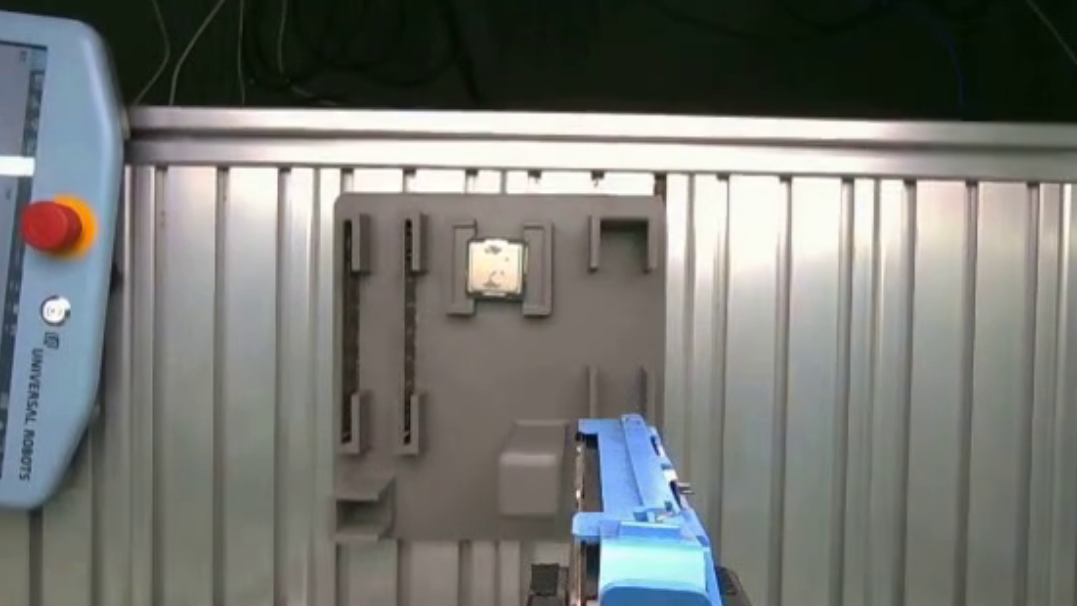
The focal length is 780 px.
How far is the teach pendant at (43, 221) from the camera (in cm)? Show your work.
Real span ~ 29.0 cm
Opposite edges: (43, 16), (43, 503)
Span in the image = 503 - 16 = 487 px
Depth = focal length * real span / span in the image = 780 * 29.0 / 487 = 46.4 cm
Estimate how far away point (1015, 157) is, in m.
0.487
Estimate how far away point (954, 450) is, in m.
0.491
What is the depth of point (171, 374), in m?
0.490
